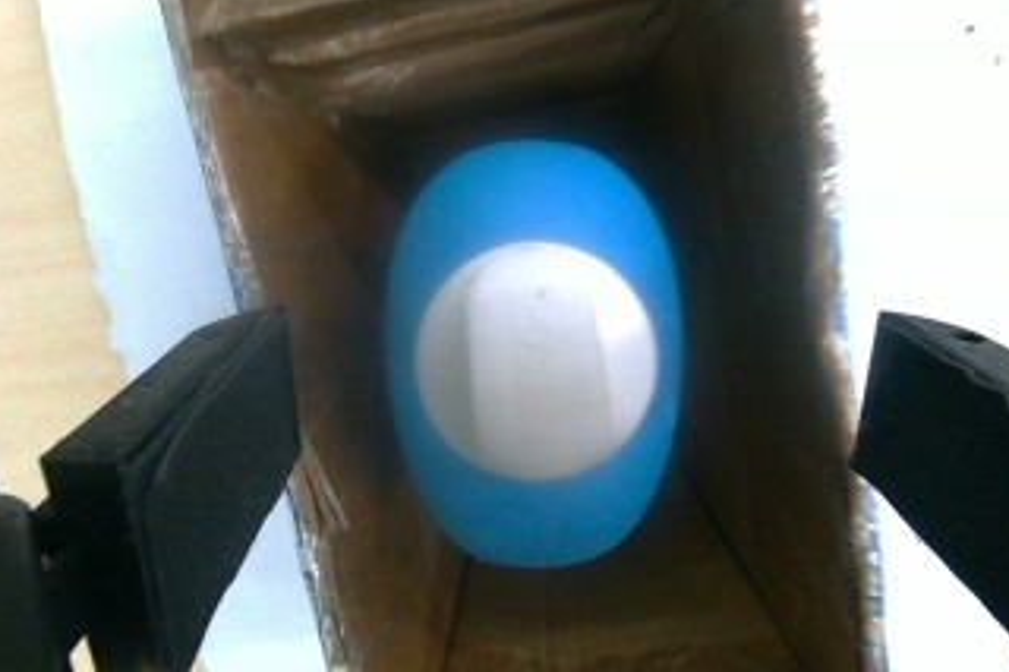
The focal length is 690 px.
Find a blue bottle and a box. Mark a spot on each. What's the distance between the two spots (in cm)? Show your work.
Blue bottle: at (534, 373), depth ≈ 8.9 cm
Box: at (767, 231), depth ≈ 13.5 cm
Offset across the image ≈ 5.3 cm
Depth offset = 13.5 - 8.9 = 4.6 cm
Total distance = sqrt(offset across the image^2 + depth offset^2) = sqrt(5.3^2 + 4.6^2) = 7.0 cm
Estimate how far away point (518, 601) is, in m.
0.21
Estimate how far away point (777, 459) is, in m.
0.15
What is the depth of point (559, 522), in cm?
12.2
